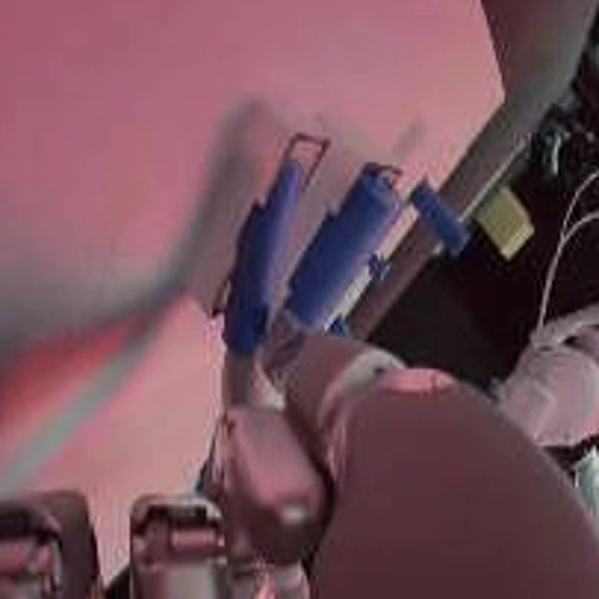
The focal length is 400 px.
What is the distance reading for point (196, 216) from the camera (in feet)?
0.372

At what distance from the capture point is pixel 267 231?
0.372 ft

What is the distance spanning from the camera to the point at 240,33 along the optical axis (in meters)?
0.083

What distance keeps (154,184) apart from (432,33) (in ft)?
0.368

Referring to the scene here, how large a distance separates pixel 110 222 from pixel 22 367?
0.036 m

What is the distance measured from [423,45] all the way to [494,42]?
0.082 meters

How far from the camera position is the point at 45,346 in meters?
0.090

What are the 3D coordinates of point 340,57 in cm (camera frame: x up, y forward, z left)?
(5.8, 11.4, -1.1)

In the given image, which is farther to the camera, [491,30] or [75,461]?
[491,30]

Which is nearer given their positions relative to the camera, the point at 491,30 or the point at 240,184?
the point at 240,184

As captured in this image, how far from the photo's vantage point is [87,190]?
77 mm

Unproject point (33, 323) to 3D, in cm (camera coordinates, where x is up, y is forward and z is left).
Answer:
(0.0, 8.3, 6.2)

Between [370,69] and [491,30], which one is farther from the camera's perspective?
[491,30]

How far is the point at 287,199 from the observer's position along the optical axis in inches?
4.39

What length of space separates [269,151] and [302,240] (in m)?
0.042

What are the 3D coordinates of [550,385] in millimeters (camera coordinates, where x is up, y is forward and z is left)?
(-52, 326, -237)

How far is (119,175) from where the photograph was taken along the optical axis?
0.082 meters

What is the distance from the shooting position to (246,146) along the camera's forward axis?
111 mm

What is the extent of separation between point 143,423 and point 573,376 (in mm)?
373

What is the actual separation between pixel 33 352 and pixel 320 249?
0.094 meters

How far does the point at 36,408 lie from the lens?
98 mm

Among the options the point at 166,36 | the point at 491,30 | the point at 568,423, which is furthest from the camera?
the point at 568,423

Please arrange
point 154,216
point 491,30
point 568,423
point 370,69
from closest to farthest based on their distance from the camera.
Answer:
point 154,216 → point 370,69 → point 491,30 → point 568,423
